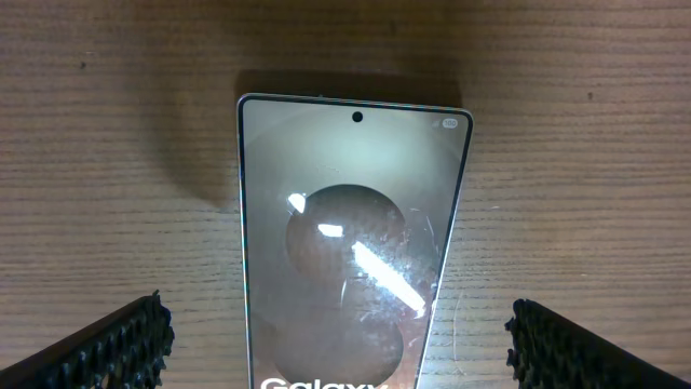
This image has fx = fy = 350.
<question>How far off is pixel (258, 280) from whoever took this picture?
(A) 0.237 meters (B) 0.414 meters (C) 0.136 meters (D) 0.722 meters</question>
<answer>(C)</answer>
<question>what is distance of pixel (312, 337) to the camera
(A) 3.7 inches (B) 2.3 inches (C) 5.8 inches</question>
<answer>(C)</answer>
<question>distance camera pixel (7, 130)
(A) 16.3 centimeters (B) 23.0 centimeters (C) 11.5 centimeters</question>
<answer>(C)</answer>
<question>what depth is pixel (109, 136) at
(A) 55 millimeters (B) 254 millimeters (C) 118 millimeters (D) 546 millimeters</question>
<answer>(C)</answer>
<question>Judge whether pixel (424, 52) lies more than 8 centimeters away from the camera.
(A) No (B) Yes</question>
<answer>(B)</answer>
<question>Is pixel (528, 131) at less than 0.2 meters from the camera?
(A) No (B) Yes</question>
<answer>(B)</answer>
